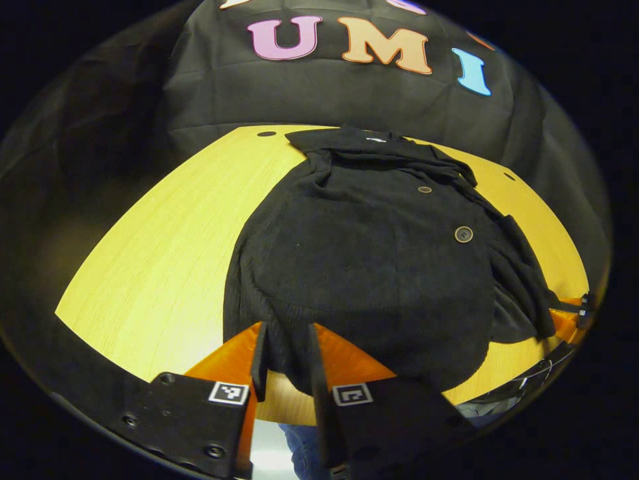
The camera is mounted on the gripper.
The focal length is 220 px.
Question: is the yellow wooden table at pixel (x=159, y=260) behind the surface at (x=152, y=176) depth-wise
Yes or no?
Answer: No.

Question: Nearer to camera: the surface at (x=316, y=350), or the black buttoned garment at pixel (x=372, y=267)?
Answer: surface at (x=316, y=350)

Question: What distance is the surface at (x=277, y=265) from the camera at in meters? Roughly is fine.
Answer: 0.18

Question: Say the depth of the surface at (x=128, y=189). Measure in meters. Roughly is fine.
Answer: 0.45

